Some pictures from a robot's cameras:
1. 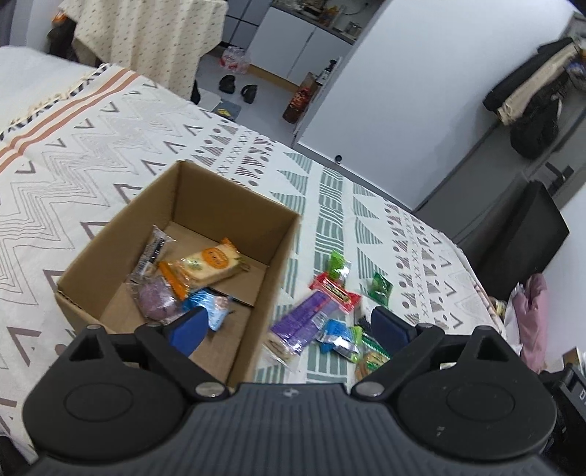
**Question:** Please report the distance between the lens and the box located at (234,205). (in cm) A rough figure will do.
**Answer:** 29

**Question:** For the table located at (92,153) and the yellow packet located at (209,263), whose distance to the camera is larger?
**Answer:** table

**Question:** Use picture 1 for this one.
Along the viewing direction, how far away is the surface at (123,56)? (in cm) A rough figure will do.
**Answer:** 51

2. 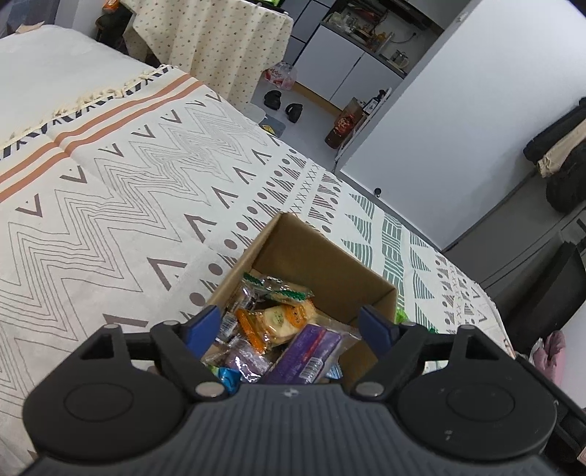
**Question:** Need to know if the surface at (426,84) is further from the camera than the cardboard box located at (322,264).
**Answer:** Yes

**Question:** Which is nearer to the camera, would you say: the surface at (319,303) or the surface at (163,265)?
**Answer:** surface at (163,265)

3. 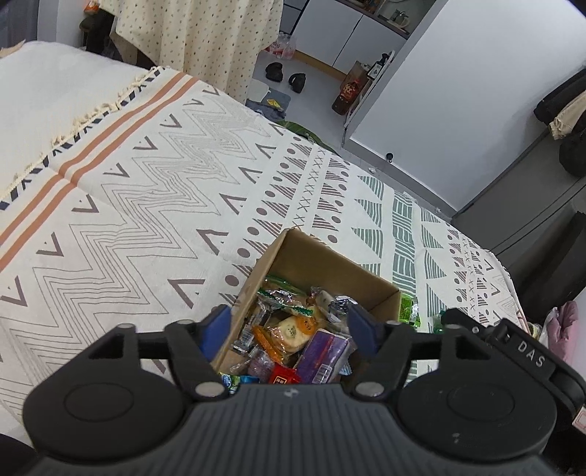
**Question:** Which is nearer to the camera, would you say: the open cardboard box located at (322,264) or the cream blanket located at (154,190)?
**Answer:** open cardboard box

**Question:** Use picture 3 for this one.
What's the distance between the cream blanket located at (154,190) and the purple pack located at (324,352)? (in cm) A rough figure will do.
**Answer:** 31

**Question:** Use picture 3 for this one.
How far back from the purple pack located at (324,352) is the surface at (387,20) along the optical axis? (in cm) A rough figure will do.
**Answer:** 158

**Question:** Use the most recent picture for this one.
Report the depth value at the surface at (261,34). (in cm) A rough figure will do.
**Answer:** 61

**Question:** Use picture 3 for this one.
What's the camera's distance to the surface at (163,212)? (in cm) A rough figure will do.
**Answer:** 34

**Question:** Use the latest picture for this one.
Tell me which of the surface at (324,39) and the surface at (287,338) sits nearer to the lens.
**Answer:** surface at (287,338)

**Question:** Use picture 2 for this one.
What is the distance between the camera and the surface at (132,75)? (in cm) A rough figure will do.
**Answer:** 45

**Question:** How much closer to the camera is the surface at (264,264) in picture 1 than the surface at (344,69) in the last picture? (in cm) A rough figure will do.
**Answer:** 175

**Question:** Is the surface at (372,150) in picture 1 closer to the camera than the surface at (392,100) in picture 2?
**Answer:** No

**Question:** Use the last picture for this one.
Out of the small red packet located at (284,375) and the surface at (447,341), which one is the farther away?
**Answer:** small red packet located at (284,375)

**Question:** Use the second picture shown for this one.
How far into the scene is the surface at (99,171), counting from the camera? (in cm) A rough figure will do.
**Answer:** 29

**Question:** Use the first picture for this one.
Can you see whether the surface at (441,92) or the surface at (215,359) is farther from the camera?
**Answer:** surface at (441,92)

